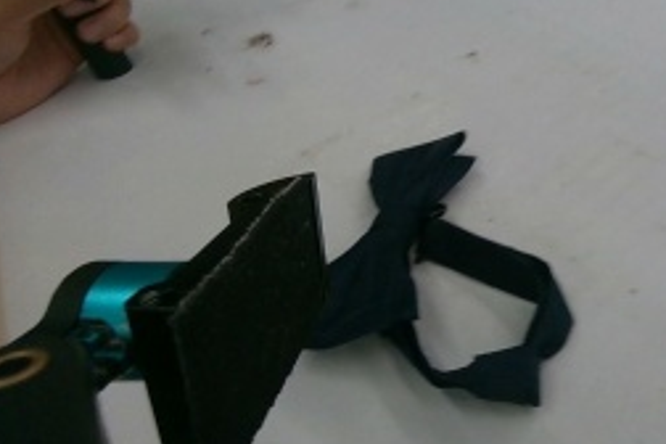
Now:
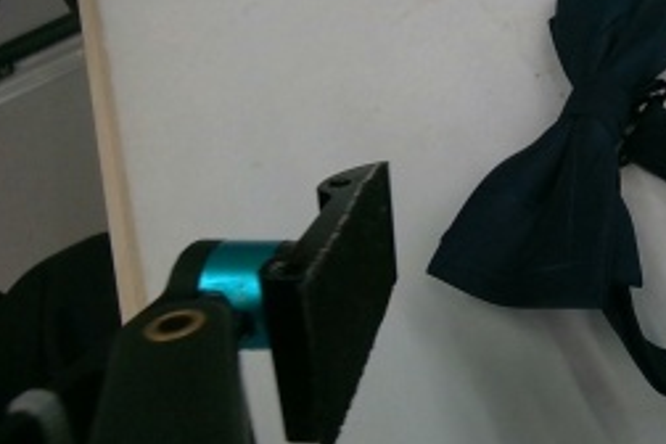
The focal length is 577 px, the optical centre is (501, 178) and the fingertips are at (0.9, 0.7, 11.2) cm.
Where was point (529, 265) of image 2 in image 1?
[343, 312]
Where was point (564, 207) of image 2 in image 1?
[367, 279]
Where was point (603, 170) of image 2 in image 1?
[393, 253]
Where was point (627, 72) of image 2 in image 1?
[413, 199]
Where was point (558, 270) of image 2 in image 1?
[362, 318]
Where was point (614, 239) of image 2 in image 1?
[403, 296]
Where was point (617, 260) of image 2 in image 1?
[402, 305]
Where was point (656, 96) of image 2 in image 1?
[436, 213]
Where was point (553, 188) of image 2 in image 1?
[362, 272]
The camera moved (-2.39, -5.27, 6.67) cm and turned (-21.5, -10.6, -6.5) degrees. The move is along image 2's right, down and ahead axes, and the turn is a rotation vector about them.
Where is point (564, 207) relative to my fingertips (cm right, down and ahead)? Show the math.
In image 1: (367, 279)
Lens distortion: small
Corrected for the turn = (367, 279) rotated by (21.5, 10.6, 6.5) degrees = (478, 50)
Parallax in y = 50 − 207 = -157 px
Pixels from centre = 50 − 178 = -128 px
Depth = (focal length × move down − pixels from centre × move ahead) / parallax = (577 × (-5.27) − (-128) × 6.67) / (-157) = (-3040.79 − (-853.76)) / (-157) = -2187.03 / (-157) = 13.9 cm
Right of the camera = (x − centre x) × depth / focal length = (564 − 501) × 13.9 / 577 = 1.5 cm
Down from the camera = (y − centre y) × depth / focal length = (207 − 178) × 13.9 / 577 = 0.7 cm
From the fingertips = (right, down, depth) − fingertips = (1.5, 0.7, 13.9) − (0.9, 0.7, 11.2) = (0.6, 0.0, 2.7) cm
Is that point where the fingertips would close? no
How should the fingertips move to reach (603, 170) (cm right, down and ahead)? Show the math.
In image 1: (393, 253)
Lens distortion: small
Corrected for the turn = (393, 253) rotated by (21.5, 10.6, 6.5) degrees = (505, 27)
Parallax in y = 27 − 170 = -143 px
Pixels from centre = 27 − 178 = -151 px
Depth = (focal length × move down − pixels from centre × move ahead) / parallax = (577 × (-5.27) − (-151) × 6.67) / (-143) = (-3040.79 − (-1007.17)) / (-143) = -2033.62 / (-143) = 14.2 cm
Right of the camera = (x − centre x) × depth / focal length = (603 − 501) × 14.2 / 577 = 2.5 cm
Down from the camera = (y − centre y) × depth / focal length = (170 − 178) × 14.2 / 577 = -0.2 cm
From the fingertips = (right, down, depth) − fingertips = (2.5, -0.2, 14.2) − (0.9, 0.7, 11.2) = (1.6, -0.9, 3.0) cm
Is that point where the fingertips would close? no
